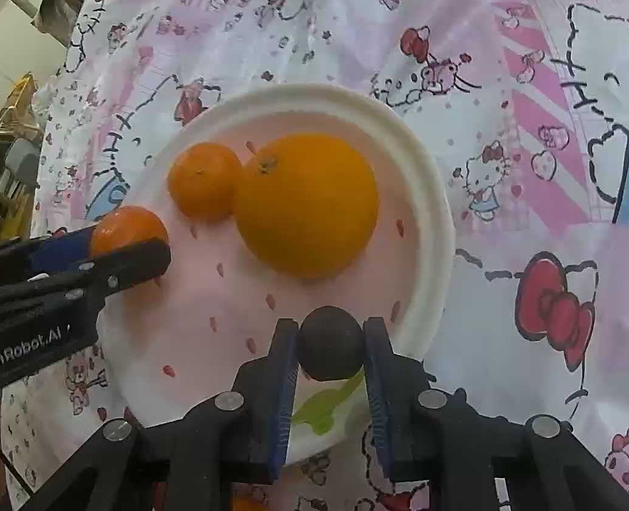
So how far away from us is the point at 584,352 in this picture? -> 0.112 m
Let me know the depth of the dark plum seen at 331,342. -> 0.110 m
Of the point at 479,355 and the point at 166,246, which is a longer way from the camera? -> the point at 166,246
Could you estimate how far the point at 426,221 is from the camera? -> 0.146 m
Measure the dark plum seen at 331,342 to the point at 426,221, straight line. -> 0.067 m
